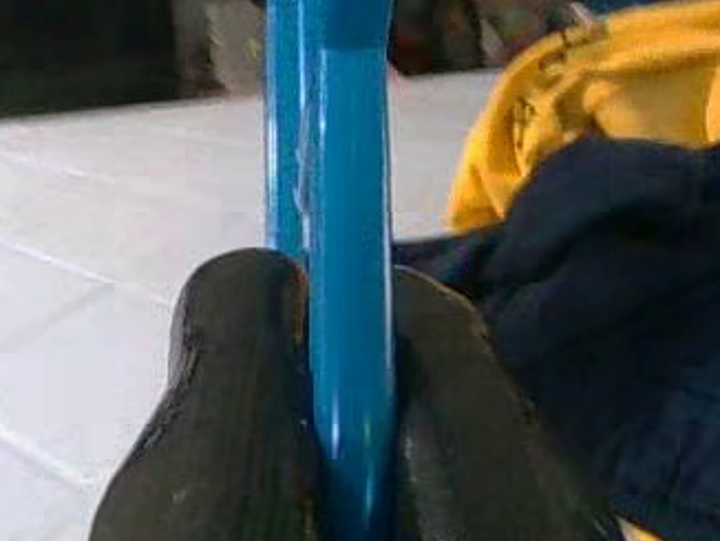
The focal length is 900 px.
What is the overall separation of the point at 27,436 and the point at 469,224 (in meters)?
0.213

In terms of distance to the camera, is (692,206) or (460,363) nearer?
(460,363)

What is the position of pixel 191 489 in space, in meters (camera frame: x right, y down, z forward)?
(-0.011, 0.015, 0.060)

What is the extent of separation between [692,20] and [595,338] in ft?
0.527

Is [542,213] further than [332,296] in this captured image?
Yes

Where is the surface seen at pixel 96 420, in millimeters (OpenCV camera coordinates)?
(-96, 54, 319)

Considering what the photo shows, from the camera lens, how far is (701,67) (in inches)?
13.49

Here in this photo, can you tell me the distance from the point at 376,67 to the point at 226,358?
2.8 cm

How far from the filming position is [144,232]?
1.647 feet

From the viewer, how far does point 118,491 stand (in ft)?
0.211

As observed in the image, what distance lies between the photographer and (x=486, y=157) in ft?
1.253

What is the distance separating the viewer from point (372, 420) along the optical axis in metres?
0.069

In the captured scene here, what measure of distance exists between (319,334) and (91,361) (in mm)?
310

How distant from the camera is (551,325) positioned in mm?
249

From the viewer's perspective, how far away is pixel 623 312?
0.249 m

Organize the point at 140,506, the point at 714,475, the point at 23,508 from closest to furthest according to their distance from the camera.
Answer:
the point at 140,506 < the point at 714,475 < the point at 23,508

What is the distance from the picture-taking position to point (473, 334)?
0.081 m

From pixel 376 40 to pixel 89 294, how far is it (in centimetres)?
36.9

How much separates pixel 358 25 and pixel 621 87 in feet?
0.983

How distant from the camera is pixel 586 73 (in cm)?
36.0

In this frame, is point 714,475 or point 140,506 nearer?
point 140,506

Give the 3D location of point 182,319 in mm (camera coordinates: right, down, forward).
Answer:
(-17, 5, 83)

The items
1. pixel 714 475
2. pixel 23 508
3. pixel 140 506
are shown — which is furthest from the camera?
pixel 23 508
